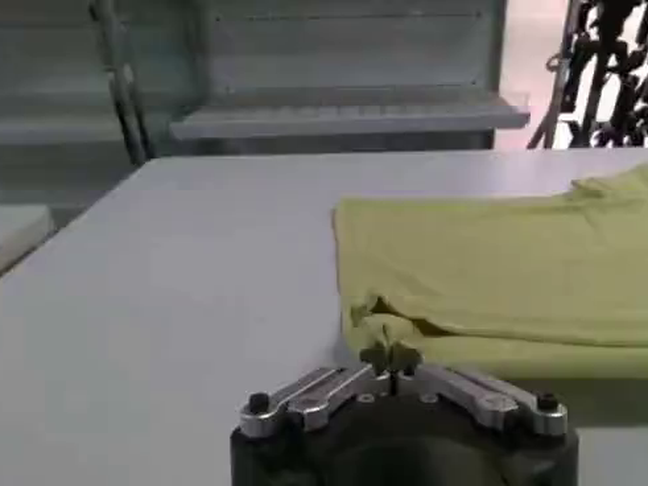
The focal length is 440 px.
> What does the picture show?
A robot gripper is at the edge of a folded yellow-green cloth on a white table, with grey shelving behind.
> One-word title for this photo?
Folding
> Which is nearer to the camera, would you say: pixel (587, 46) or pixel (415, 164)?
pixel (415, 164)
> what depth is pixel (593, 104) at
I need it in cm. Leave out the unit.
112.7
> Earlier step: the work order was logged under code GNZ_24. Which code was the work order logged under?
GNZ_24
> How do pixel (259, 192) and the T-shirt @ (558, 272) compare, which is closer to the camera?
T-shirt @ (558, 272)
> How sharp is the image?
It is somewhat soft and blurry, especially in the background.
